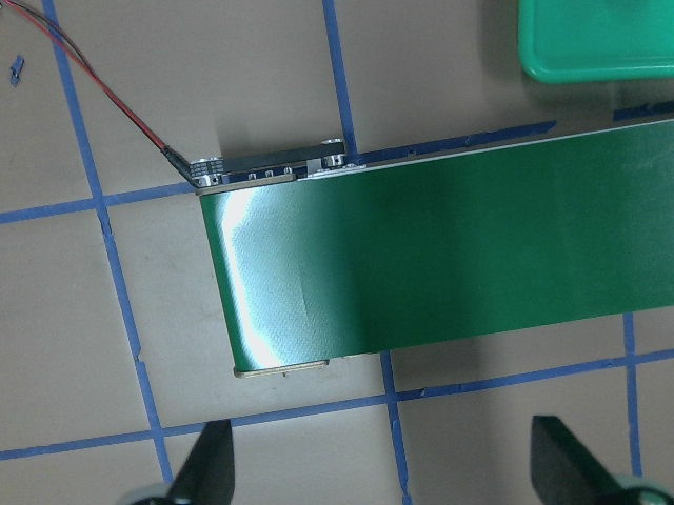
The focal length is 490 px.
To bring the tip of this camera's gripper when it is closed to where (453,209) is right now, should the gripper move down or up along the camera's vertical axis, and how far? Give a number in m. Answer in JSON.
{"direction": "up", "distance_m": 0.093}

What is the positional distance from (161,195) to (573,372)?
43.5 centimetres

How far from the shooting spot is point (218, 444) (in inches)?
5.18

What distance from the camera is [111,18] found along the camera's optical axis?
16.69 inches

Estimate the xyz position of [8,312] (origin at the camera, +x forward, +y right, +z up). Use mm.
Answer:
(472, -321, -57)

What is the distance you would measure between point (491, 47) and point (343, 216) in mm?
205

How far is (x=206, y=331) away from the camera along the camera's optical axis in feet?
1.562

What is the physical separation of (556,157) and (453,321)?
5.97 inches

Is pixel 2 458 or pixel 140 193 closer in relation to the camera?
pixel 140 193

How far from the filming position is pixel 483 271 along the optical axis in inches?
15.46

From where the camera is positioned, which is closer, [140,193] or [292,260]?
[292,260]

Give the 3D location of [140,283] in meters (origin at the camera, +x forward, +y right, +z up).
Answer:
(0.467, -0.191, -0.028)

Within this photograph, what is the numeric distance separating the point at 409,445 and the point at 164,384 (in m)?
0.254

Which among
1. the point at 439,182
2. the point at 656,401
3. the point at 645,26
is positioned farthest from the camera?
the point at 656,401

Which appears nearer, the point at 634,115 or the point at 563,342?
the point at 634,115

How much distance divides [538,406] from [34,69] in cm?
57.2

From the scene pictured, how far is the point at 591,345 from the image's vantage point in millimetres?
481

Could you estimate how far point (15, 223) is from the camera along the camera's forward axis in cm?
45.6

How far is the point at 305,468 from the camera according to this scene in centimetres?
50.5

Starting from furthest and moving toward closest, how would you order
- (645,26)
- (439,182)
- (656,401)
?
(656,401)
(645,26)
(439,182)

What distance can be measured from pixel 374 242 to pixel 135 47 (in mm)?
272

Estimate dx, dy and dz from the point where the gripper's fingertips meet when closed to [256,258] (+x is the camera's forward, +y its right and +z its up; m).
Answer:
(0.231, -0.079, 0.054)

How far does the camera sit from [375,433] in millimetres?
497

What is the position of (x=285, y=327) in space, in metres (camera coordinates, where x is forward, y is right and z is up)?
(0.401, -0.044, -0.060)

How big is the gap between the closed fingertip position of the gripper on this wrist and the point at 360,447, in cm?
36.8

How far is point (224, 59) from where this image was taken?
1.413 feet

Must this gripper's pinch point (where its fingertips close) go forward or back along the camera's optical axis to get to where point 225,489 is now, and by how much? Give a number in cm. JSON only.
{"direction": "back", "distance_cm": 2.2}
